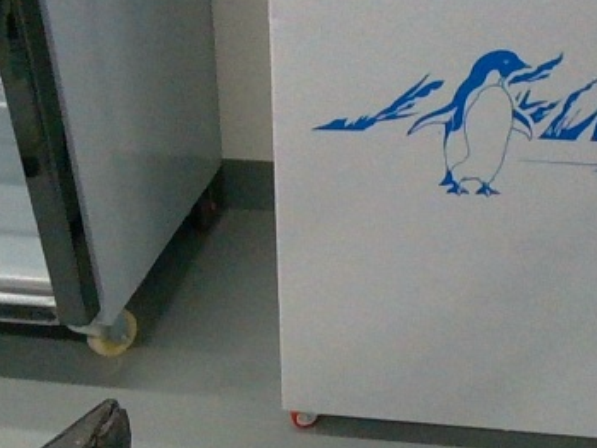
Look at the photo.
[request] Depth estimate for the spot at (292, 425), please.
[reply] ~81.1 cm
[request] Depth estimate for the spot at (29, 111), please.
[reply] ~67.6 cm
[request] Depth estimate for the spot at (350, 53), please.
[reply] ~56.7 cm
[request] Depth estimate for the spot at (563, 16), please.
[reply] ~52.9 cm
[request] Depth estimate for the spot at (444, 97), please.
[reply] ~57.1 cm
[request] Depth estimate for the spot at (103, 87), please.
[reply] ~76.1 cm
